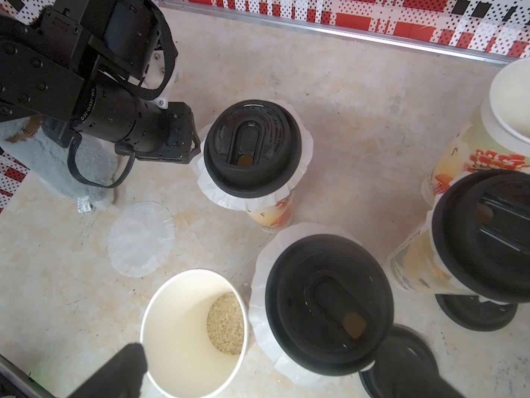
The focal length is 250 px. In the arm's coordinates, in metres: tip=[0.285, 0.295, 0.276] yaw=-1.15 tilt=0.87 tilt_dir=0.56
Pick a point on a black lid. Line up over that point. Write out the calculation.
Black lid: at (329, 299)
Going straight down, the gripper lands at: (279, 350)
Gap right in the picture ≈ 0.035 m
Gap up in the picture ≈ 0.029 m
Picture right, in the arm's axes = (cos(yaw), sin(yaw)) = (cos(-1.15), sin(-1.15)) = (0.408, -0.913)
Picture up, in the arm's axes = (-sin(yaw), cos(yaw)) = (0.913, 0.408)
Move = gap right · picture right + gap up · picture up = 0.035 · (0.408, -0.913) + 0.029 · (0.913, 0.408) = (0.041, -0.020) m
Goal = tip + move = (0.285, 0.295) + (0.041, -0.020) = (0.326, 0.275) m
Distance to move = √(0.041² + (-0.020)²) = 0.046 m
Lined up before the move (within 0.02 m)? 0.046 ≥ 0.02, so no
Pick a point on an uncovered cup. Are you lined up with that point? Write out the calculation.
Uncovered cup: at (185, 375)
Going straight down, the gripper lands at: (279, 350)
Gap right in the picture ≈ -0.083 m
Gap up in the picture ≈ -0.022 m
Picture right, in the arm's axes = (cos(yaw), sin(yaw)) = (cos(-1.15), sin(-1.15)) = (0.408, -0.913)
Picture up, in the arm's axes = (-sin(yaw), cos(yaw)) = (0.913, 0.408)
Move = gap right · picture right + gap up · picture up = -0.083 · (0.408, -0.913) + (-0.022) · (0.913, 0.408) = (-0.054, 0.067) m
Goal = tip + move = (0.285, 0.295) + (-0.054, 0.067) = (0.231, 0.362) m
Distance to move = √((-0.054)² + 0.067²) = 0.086 m
Lined up (within 0.02 m)? 0.086 ≥ 0.02, so no
